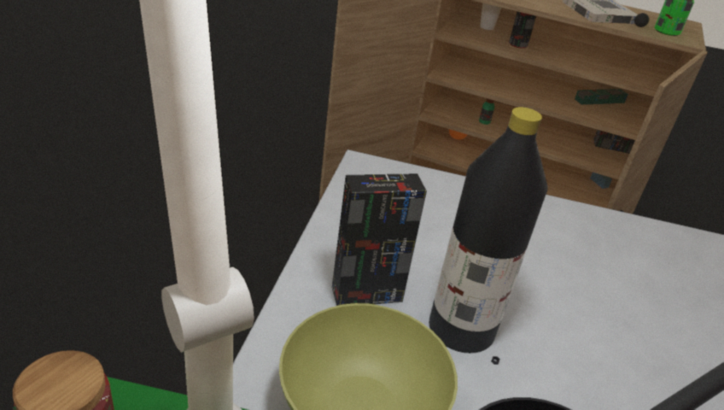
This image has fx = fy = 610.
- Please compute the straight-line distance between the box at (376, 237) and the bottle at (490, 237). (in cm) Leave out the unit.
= 14.8
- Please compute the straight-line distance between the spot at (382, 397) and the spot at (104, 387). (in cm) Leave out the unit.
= 30.8
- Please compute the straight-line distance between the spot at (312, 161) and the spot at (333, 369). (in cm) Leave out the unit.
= 190.0
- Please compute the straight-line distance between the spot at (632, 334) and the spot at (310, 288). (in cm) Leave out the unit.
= 43.9
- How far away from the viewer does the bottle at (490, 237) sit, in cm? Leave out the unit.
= 66.3
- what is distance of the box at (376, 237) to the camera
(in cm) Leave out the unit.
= 74.8
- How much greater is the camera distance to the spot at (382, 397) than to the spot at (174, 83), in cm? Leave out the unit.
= 29.0
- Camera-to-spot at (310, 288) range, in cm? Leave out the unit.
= 82.8
